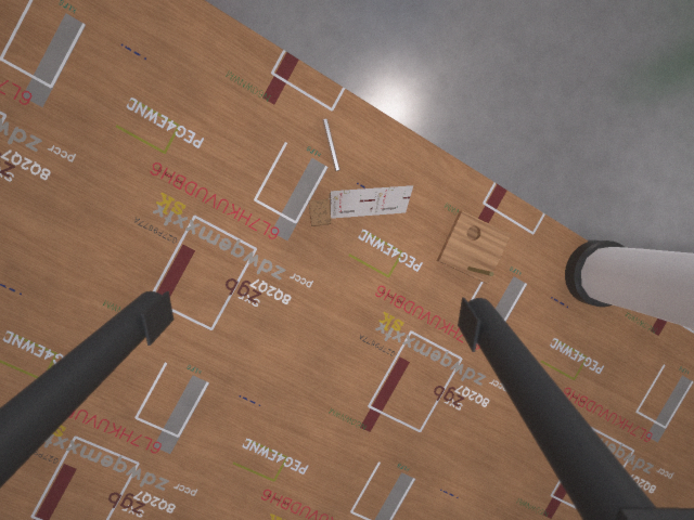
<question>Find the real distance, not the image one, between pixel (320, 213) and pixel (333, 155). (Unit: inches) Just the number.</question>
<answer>4</answer>
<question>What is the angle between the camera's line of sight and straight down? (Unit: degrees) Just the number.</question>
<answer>8</answer>
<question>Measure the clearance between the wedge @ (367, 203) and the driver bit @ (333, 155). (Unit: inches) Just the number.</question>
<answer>1</answer>
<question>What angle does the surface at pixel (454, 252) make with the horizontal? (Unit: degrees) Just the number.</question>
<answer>0</answer>
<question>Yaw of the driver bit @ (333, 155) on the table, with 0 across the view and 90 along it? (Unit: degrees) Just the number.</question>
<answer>76</answer>
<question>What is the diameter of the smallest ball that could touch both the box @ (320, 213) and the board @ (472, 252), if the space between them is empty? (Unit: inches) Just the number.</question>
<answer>6</answer>
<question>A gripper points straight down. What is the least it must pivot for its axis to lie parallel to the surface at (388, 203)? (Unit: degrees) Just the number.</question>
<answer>36</answer>
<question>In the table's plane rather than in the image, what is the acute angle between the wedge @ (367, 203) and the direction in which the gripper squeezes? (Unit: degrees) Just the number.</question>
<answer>6</answer>
